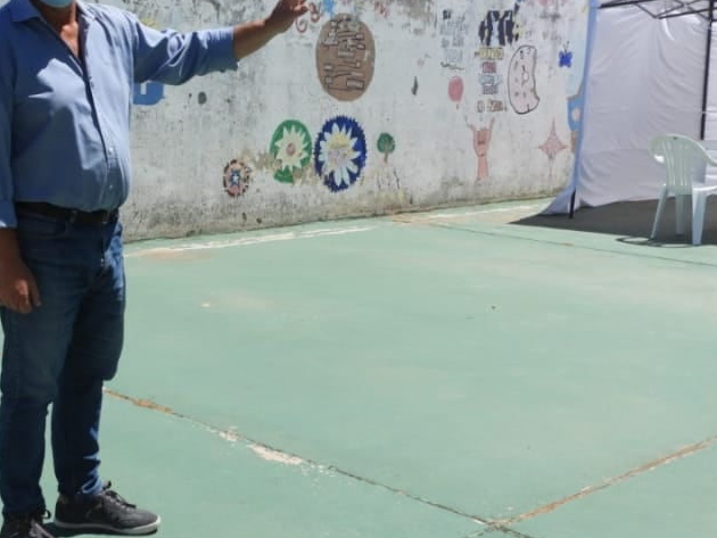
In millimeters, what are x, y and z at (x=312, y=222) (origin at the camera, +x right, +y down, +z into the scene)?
(-396, -398, 10086)

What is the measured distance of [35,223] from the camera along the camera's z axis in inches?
118

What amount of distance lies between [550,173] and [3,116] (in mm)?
10319

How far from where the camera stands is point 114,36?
3223mm

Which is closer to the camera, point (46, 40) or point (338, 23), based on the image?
point (46, 40)

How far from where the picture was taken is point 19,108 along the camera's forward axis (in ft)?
9.61

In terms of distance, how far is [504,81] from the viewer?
11851mm

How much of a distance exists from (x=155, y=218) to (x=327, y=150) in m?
1.90

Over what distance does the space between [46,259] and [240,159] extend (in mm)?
6391

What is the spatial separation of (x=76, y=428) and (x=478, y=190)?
8.79 meters

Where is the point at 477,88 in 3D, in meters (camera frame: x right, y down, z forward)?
(1.14, -1.75, 11.53)

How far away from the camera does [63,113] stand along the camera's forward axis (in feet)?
9.67

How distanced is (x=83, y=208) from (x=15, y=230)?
181mm

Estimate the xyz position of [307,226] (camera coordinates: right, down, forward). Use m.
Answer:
(-0.43, -0.35, 9.90)

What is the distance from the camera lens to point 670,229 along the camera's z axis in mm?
10752

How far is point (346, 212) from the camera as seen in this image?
10403mm

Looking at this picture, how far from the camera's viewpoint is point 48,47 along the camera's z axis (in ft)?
9.80

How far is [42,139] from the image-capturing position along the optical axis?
116 inches

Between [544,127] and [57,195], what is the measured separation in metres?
10.0

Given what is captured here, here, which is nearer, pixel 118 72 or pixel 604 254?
pixel 118 72
